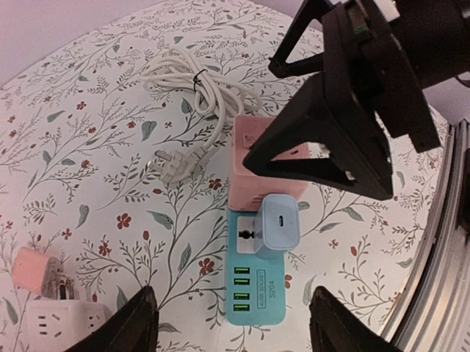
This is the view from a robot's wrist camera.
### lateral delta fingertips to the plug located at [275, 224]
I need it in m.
Around 0.029 metres to the right.

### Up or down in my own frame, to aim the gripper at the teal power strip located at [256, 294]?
Move the gripper down.

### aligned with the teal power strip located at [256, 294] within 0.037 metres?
No.

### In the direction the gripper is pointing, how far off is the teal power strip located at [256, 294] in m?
About 0.065 metres.

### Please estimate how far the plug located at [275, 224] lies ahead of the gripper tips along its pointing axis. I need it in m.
Approx. 0.078 metres.

